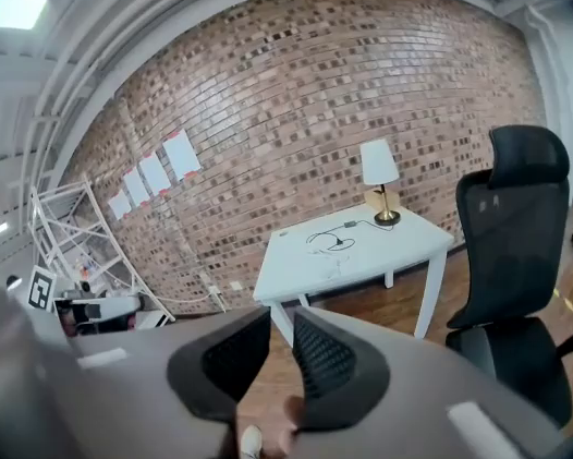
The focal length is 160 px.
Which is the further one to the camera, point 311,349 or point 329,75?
point 329,75

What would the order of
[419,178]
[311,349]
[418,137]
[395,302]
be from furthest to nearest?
1. [395,302]
2. [419,178]
3. [418,137]
4. [311,349]

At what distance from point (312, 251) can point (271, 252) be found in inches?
10.23

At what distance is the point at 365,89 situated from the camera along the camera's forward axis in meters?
0.75

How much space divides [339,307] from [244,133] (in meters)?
1.45

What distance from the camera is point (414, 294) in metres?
1.05

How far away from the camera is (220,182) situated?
1.03m

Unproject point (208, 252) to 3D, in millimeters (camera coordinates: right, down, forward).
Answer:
(-633, 188, 1258)

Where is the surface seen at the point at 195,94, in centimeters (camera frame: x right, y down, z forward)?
(-58.3, -87.1, 79.2)

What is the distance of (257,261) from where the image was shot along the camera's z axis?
1259 millimetres

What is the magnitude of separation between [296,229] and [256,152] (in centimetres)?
54.5

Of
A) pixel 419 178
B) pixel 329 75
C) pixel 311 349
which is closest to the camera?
pixel 311 349

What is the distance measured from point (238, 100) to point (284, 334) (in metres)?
1.33

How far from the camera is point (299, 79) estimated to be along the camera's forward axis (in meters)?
0.76

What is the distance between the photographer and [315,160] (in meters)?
0.95

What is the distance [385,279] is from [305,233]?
85.5 centimetres

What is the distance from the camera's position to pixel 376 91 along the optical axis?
2.456 ft

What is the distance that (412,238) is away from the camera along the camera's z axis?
1.850 ft

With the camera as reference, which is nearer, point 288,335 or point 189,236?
point 288,335

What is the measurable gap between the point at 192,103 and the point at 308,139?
79.9cm

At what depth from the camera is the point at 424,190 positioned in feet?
3.17

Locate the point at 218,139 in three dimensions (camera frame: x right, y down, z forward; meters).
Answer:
(-0.428, -0.571, 0.914)

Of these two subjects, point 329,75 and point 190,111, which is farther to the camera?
point 190,111
